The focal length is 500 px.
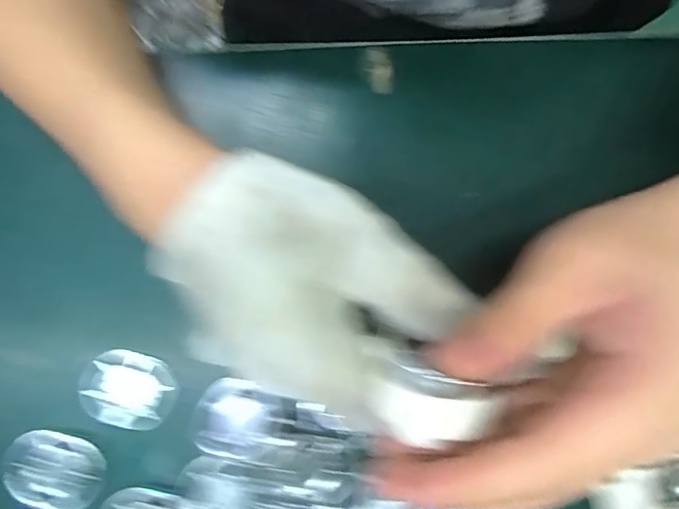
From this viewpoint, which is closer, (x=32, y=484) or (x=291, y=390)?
(x=291, y=390)

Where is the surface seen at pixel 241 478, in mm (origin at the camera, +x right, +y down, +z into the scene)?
(-51, 117, 264)

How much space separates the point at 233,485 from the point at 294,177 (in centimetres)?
17.7

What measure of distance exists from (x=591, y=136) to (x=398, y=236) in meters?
0.192

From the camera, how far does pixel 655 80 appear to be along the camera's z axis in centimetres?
28.0

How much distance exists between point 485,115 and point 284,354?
0.223 m

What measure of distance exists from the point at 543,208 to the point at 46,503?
1.070 ft

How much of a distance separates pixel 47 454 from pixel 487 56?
13.53 inches

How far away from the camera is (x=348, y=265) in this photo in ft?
0.571

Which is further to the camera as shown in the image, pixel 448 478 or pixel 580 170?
pixel 580 170

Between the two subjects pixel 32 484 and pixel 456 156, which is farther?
pixel 456 156

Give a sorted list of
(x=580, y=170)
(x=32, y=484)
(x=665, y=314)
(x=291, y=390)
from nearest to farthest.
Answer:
(x=665, y=314)
(x=291, y=390)
(x=32, y=484)
(x=580, y=170)

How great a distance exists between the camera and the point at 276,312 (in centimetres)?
17.5

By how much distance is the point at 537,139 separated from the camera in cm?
31.2

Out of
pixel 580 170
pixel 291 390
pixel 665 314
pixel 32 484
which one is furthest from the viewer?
pixel 580 170

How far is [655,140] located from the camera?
28.1 centimetres

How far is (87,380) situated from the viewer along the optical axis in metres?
0.276

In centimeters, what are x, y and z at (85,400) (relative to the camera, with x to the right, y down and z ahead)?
(-13.6, 7.9, 27.5)

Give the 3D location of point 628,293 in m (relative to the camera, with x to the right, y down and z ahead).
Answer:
(0.087, 0.012, 0.149)

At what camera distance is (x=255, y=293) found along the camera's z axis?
0.178m

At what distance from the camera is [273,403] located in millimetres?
265

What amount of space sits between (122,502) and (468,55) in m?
0.326

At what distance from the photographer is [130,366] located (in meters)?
0.278
